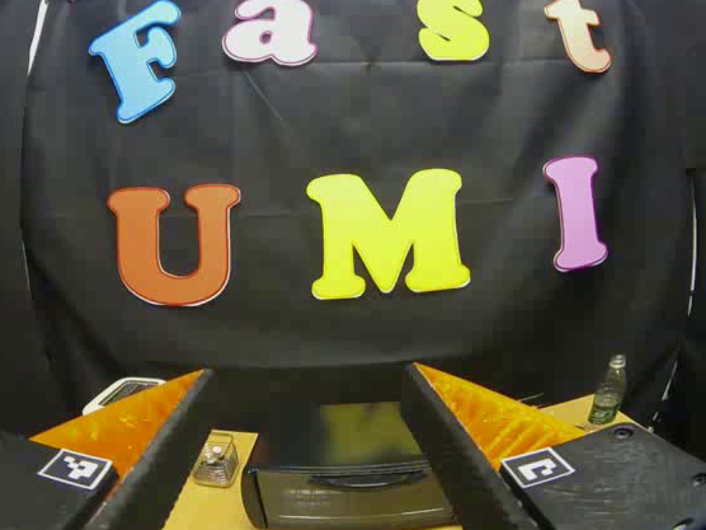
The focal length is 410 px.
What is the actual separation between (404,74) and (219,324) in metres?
0.715

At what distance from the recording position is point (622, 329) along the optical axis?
830mm

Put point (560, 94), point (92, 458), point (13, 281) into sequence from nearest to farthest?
point (92, 458), point (13, 281), point (560, 94)

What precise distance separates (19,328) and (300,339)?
2.057 ft

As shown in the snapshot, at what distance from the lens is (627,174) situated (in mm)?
815

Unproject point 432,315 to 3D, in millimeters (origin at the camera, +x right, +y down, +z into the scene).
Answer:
(157, 117, 790)

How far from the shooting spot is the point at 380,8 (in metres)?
0.755

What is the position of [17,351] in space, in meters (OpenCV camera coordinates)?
(-0.715, 0.261, 0.646)

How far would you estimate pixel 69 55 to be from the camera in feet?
2.290

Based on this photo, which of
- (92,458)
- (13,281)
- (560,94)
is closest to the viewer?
(92,458)

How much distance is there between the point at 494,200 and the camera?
31.59 inches

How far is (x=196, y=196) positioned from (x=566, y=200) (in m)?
0.784

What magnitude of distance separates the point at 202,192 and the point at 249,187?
0.321 feet

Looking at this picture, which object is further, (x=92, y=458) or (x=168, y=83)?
(x=168, y=83)

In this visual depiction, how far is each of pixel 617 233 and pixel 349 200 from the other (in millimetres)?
640

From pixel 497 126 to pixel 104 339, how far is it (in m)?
1.013

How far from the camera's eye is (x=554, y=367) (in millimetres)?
833

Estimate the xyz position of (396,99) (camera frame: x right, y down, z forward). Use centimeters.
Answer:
(10.0, -39.2, 78.9)

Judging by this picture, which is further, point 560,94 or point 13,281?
point 560,94

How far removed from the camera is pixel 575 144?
31.23 inches

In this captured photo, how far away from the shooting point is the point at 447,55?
0.790m

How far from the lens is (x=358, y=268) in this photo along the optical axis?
786mm
